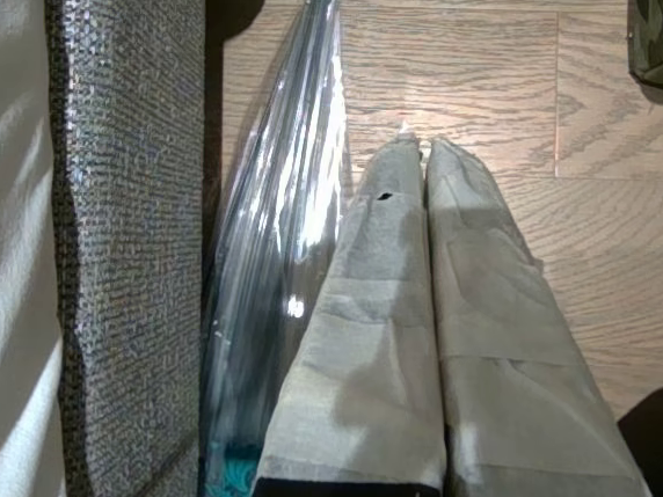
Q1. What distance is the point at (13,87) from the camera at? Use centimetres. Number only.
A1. 24.1

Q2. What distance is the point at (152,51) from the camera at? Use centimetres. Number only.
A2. 35.8

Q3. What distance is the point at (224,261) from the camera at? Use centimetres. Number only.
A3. 55.8

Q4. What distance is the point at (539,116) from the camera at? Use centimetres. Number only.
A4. 59.2

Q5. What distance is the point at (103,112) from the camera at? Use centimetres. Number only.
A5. 30.1

